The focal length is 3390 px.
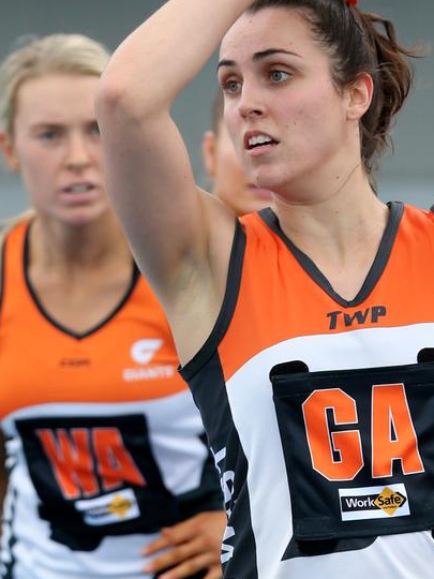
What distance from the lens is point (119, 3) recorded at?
1590cm

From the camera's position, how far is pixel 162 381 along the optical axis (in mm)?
6749

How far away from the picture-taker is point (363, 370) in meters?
4.96

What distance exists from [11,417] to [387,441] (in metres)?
2.05

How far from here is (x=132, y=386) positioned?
6.74 meters

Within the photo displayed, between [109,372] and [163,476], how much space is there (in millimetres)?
246

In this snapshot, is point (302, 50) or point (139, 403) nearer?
point (302, 50)

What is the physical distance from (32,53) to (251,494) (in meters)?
2.58

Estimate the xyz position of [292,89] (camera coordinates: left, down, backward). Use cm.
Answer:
(-11, -30, -516)

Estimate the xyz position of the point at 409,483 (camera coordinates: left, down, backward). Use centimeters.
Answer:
(-28, 28, -493)

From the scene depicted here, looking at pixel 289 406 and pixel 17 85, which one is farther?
pixel 17 85

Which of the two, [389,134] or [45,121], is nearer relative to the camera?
[389,134]

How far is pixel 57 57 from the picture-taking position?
7253mm

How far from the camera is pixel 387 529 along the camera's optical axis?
4.90 m

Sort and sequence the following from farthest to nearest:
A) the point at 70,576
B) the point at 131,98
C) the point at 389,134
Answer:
the point at 70,576 > the point at 389,134 > the point at 131,98

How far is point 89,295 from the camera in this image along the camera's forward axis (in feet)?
23.1

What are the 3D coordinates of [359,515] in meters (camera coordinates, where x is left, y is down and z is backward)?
(-0.21, 0.33, -4.90)

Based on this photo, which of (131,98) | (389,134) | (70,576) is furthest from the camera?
(70,576)

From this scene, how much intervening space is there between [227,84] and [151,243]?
39 cm

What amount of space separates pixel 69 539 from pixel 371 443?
2.07m

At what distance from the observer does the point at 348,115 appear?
535 centimetres

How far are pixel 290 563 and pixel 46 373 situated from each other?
194 cm

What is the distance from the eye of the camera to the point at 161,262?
509cm
